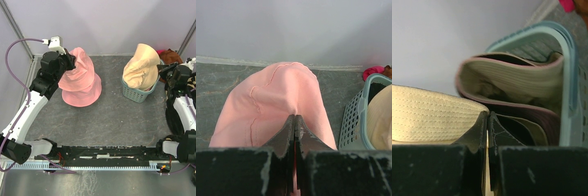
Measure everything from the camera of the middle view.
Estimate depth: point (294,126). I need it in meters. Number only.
0.114

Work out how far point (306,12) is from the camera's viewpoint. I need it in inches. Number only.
17.8

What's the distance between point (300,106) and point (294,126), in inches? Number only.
1.5

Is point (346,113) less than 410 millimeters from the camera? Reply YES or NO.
NO.

